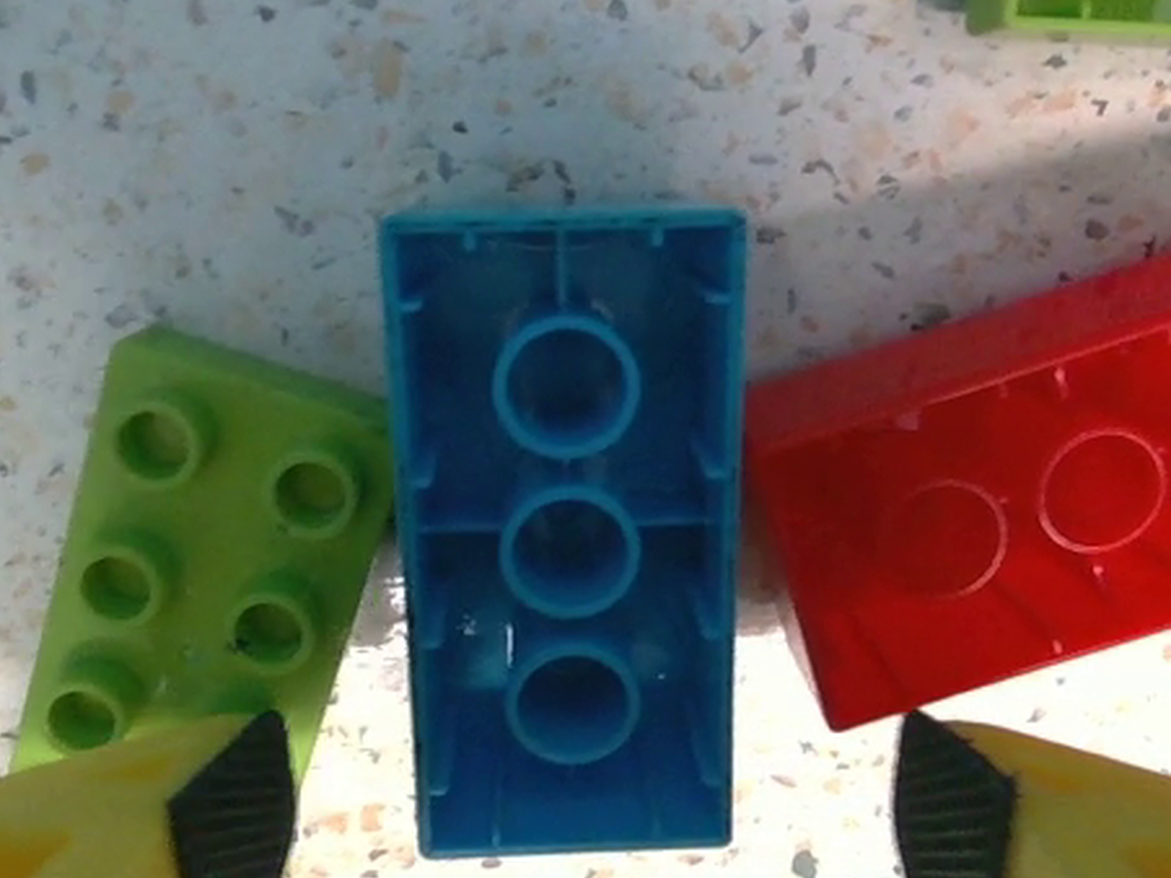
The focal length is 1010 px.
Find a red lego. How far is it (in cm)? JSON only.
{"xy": [1154, 446], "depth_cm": 9.7}
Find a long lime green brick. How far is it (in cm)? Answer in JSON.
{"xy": [231, 506], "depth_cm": 10.5}
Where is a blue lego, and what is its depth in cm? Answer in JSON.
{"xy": [566, 343], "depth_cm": 9.7}
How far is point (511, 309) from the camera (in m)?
0.10
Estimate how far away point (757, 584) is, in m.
0.12
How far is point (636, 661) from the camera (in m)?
0.10
